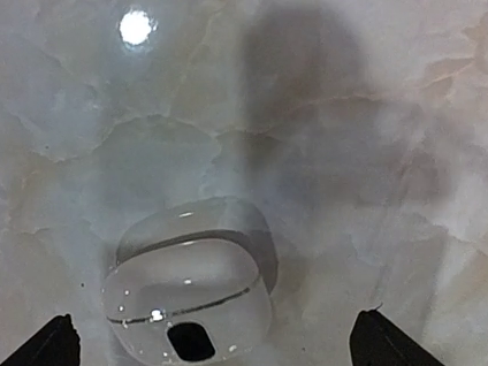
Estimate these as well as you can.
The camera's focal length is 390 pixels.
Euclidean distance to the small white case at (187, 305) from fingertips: 2.4 cm
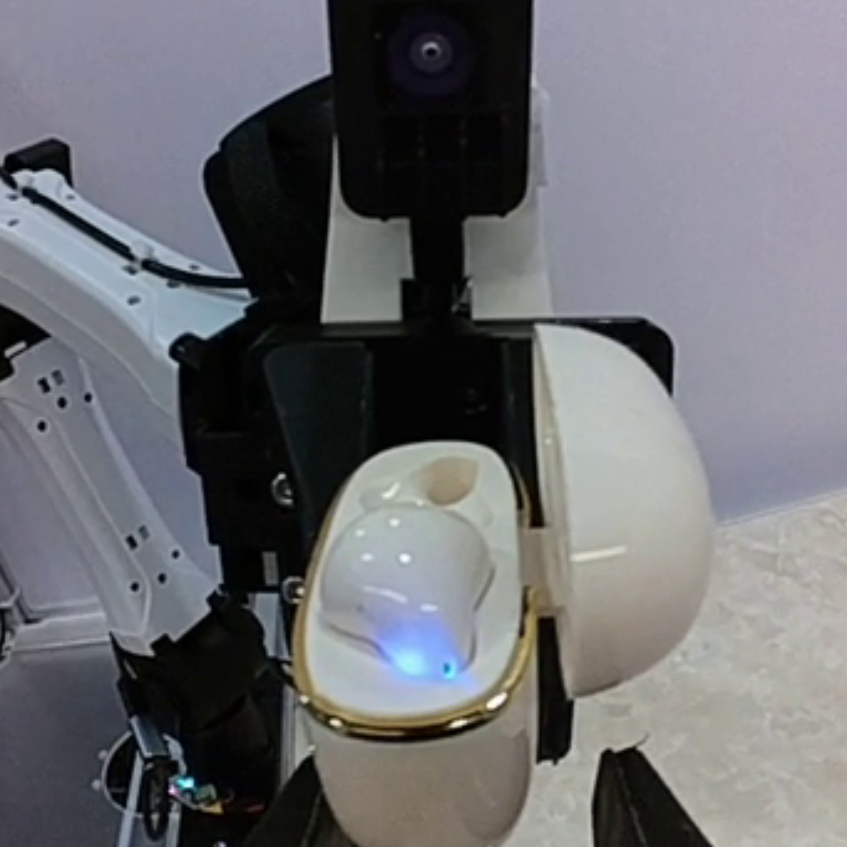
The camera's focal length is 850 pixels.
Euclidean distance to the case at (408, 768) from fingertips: 3.2 cm
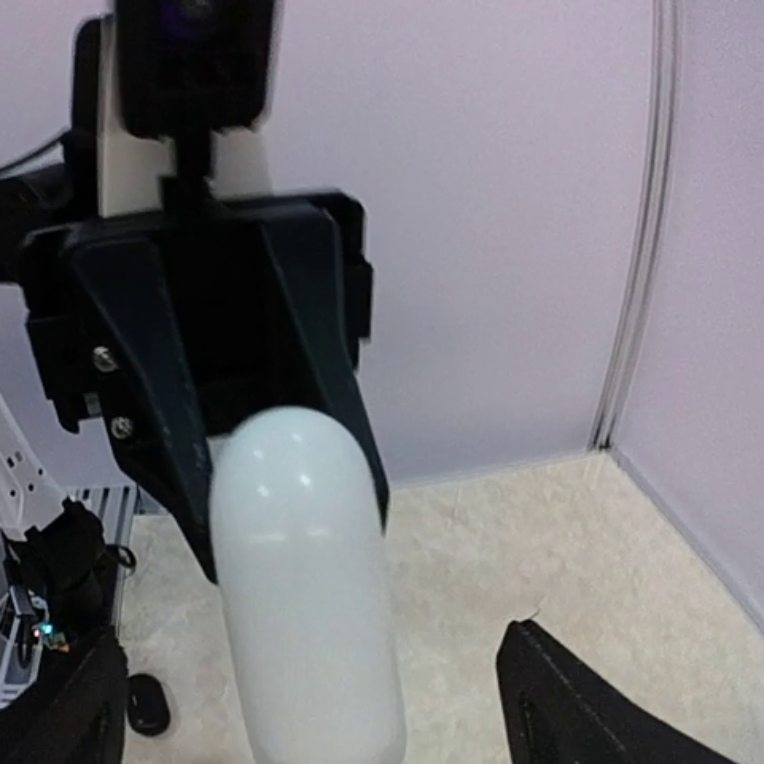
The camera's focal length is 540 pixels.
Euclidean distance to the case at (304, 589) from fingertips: 3.9 cm
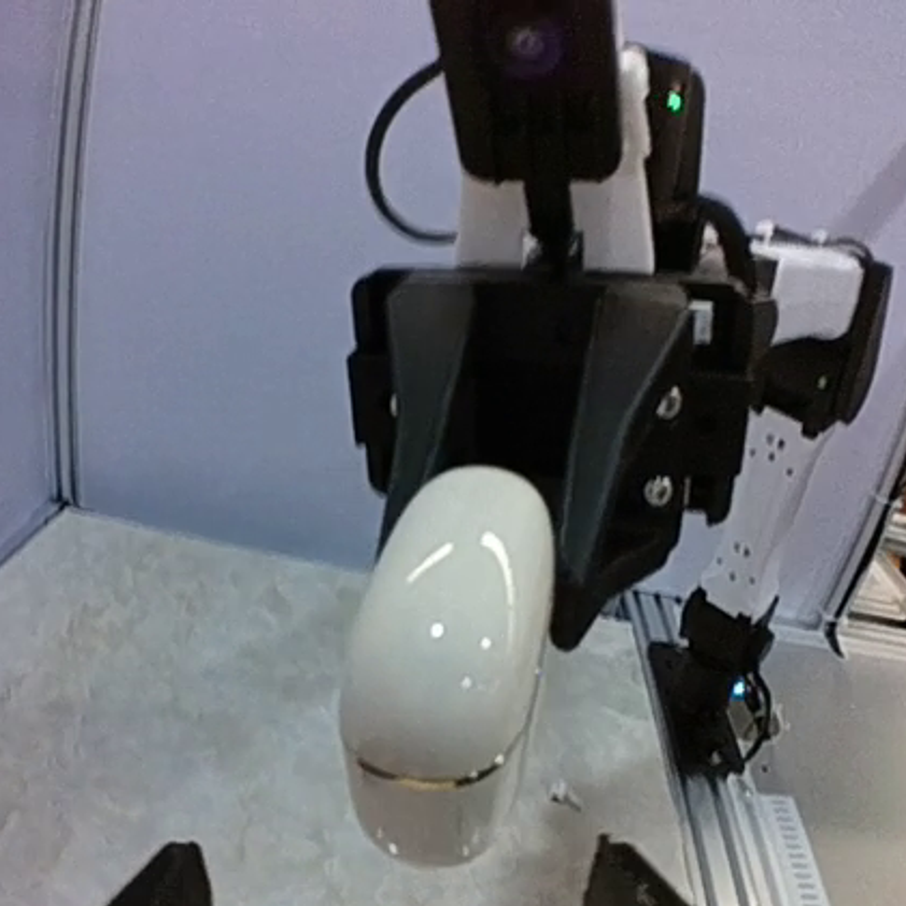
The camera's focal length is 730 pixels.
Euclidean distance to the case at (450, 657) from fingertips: 4.3 cm
